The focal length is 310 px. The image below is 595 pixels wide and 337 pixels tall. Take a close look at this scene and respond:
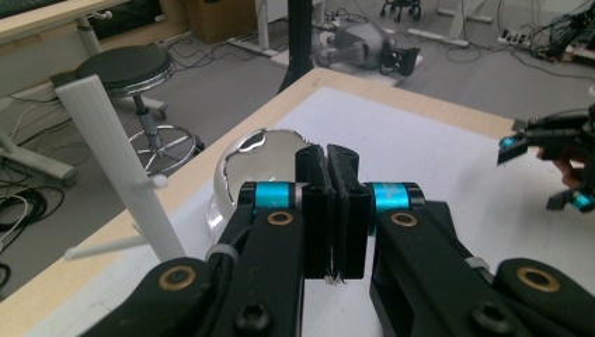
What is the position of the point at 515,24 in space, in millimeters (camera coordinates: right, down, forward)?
(1790, -1183, 2481)

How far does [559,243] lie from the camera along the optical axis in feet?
1.230

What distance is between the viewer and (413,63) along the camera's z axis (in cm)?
188.0

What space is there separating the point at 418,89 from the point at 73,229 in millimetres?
1904

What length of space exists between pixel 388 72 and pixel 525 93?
2.716 ft

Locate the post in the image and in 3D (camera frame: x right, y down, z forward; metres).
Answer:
(119,162), at (-0.107, -0.004, 0.182)

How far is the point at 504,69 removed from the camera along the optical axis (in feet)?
6.733

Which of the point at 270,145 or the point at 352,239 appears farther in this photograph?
the point at 270,145

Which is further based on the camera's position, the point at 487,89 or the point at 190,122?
the point at 487,89

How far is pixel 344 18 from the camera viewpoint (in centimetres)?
263.6

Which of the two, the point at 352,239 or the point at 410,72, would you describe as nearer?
the point at 352,239

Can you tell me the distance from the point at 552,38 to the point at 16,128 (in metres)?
3.501

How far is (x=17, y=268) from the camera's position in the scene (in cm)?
105.9

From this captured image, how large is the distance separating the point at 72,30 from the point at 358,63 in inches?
61.94

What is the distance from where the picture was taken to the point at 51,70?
1.504m

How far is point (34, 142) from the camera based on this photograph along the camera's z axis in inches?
61.48

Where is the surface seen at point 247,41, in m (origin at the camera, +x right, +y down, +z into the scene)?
(-0.398, -1.010, 2.413)

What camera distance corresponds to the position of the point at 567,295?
0.052 metres
